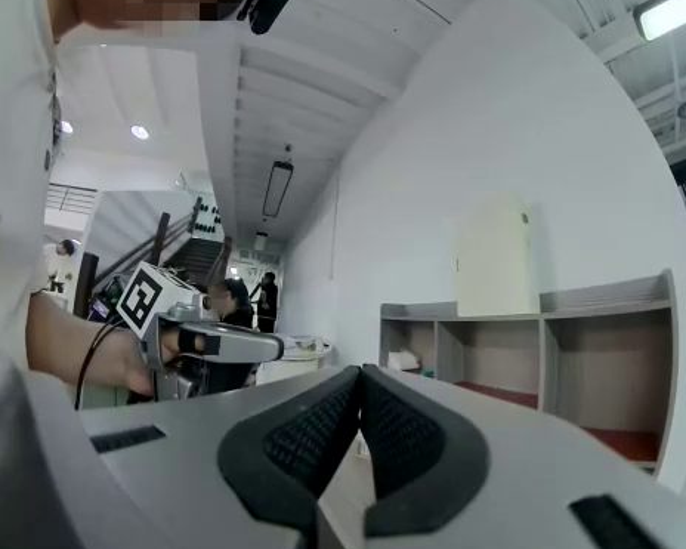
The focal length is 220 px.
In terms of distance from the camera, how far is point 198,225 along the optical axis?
7.189 metres

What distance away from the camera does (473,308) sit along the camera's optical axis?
0.574 meters

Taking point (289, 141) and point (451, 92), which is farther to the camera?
point (289, 141)

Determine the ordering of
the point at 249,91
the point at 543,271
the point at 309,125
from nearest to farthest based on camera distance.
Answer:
the point at 543,271, the point at 249,91, the point at 309,125

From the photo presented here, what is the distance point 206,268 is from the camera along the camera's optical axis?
5.115 m

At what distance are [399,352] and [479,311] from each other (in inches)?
16.78

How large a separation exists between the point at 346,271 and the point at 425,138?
1.064 m

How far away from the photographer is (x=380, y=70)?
1162 millimetres

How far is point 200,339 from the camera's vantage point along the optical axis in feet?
0.645

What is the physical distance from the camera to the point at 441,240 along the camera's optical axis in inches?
32.79

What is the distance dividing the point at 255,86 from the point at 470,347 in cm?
226.5

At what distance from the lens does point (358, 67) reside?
1101 mm

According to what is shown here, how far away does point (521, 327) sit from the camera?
50.2cm

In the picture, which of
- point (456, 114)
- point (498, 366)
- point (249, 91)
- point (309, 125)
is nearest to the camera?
point (498, 366)

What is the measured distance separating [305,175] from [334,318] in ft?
6.276

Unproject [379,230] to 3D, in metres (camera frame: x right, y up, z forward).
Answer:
(0.216, 0.267, 1.308)

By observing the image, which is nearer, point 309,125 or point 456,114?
point 456,114

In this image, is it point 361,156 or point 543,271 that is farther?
point 361,156

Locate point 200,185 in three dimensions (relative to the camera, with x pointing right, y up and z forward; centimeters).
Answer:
(-518.3, 308.0, 702.9)

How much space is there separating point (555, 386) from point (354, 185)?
70.87 inches

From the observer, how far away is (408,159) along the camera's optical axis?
3.600 feet

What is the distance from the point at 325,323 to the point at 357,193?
1158mm

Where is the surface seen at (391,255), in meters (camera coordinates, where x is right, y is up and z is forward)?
(0.255, 0.102, 1.163)
